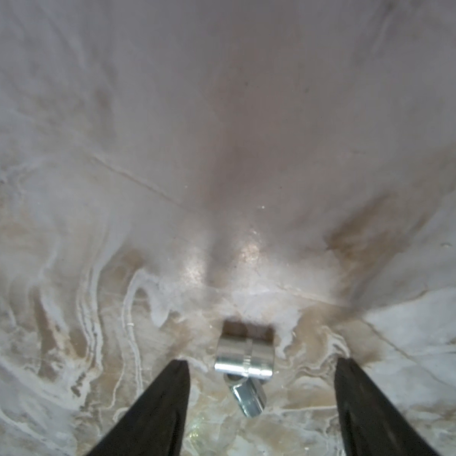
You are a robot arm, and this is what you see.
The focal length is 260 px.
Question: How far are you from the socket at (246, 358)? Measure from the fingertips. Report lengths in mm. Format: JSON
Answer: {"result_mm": 13}

